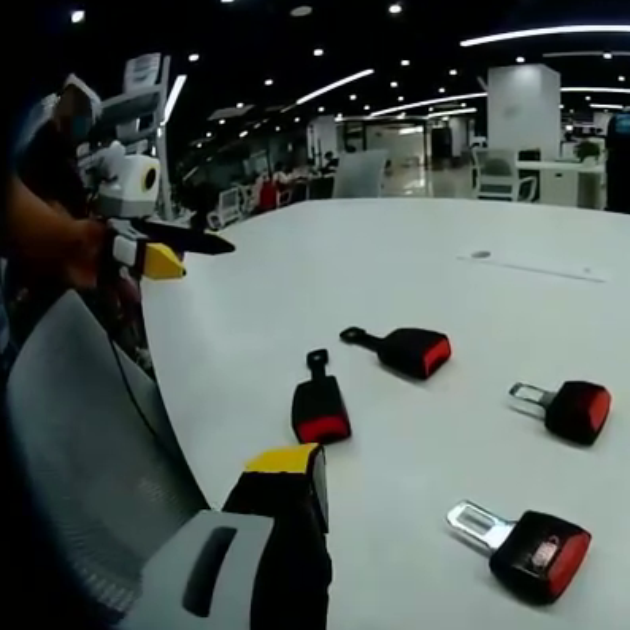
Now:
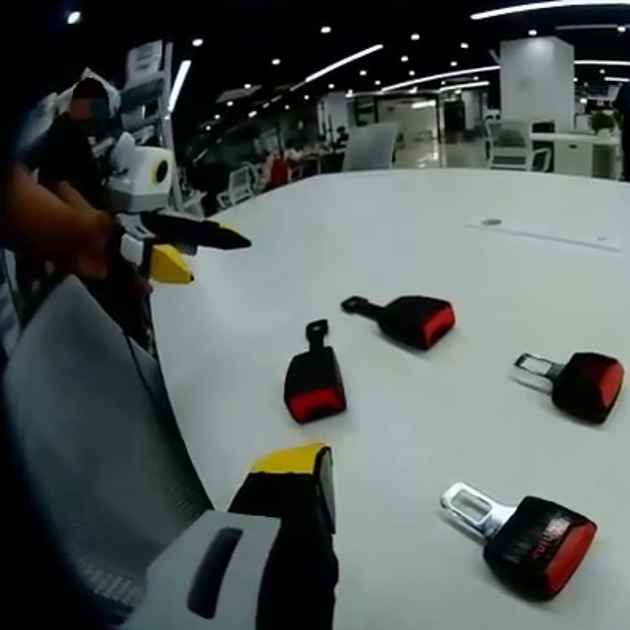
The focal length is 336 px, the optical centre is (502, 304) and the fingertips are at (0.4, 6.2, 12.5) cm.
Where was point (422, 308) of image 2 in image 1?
[420, 340]
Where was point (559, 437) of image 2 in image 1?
[553, 458]
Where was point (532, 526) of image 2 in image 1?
[533, 536]
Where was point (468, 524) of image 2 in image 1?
[474, 538]
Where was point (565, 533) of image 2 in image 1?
[563, 542]
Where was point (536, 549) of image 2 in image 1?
[537, 556]
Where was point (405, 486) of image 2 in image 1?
[410, 506]
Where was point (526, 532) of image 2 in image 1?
[527, 542]
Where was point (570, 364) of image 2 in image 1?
[561, 392]
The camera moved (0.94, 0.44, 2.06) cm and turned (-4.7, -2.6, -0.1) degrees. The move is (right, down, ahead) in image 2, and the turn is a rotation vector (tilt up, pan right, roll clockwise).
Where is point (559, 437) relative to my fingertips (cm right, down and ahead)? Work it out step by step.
Same point in image 1: (553, 458)
Lens distortion: too large to triangulate
Estimated depth ~ 23.3 cm
Right of the camera ~ 4.2 cm
Down from the camera ~ 9.9 cm
From the fingertips = (right, down, depth) - fingertips = (4.2, 9.9, 23.3) - (0.4, 6.2, 12.5) = (3.8, 3.7, 10.8) cm
Would the fingertips close on that exact spot? no
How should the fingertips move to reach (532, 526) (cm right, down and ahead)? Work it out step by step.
Same point in image 1: (533, 536)
Lens distortion: too large to triangulate
Estimated depth ~ 15.2 cm
Right of the camera ~ 1.6 cm
Down from the camera ~ 12.0 cm
From the fingertips = (right, down, depth) - fingertips = (1.6, 12.0, 15.2) - (0.4, 6.2, 12.5) = (1.2, 5.8, 2.7) cm
Would the fingertips close on that exact spot? no
